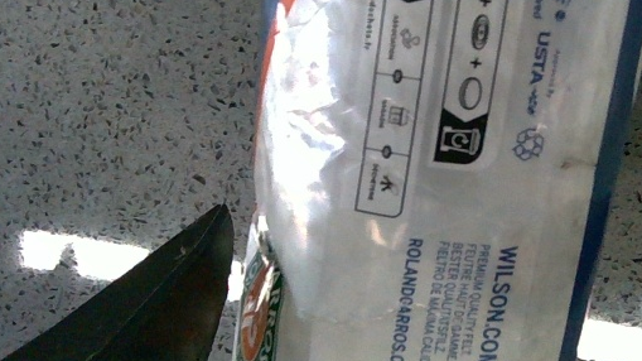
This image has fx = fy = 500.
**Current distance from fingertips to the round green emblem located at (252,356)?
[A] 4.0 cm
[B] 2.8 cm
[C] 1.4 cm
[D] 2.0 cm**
[A]

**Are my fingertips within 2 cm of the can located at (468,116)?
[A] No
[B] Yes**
[A]

